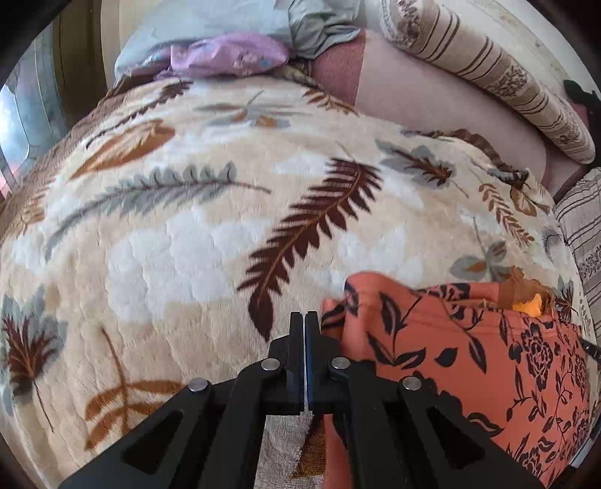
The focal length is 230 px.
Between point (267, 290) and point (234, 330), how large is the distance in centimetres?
3.3

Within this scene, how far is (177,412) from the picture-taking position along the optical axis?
0.166 feet

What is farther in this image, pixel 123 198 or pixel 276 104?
pixel 276 104

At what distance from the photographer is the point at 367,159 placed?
255 mm

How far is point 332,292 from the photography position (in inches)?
6.09

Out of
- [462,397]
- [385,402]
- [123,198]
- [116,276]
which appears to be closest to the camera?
[385,402]

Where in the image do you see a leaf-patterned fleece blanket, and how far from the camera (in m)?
[210,233], 0.163 m

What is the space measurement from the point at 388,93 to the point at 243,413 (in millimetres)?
521

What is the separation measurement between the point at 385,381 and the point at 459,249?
19.6 cm

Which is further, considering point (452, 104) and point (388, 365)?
point (452, 104)

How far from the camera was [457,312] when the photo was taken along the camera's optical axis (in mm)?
133

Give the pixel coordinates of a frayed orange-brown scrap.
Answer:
[526,296]

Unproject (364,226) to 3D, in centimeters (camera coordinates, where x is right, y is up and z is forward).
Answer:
(5.7, 2.8, 19.4)

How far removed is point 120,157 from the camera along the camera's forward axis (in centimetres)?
20.2

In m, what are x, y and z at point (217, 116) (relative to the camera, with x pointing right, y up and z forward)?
(-0.117, 0.203, 0.269)

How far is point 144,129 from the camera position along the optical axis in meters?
0.234

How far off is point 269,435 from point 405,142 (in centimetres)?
41.2

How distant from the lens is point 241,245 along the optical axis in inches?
6.38

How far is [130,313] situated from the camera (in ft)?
0.387

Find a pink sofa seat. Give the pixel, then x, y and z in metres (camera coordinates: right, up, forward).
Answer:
[431, 105], at (0.278, 0.321, 0.346)
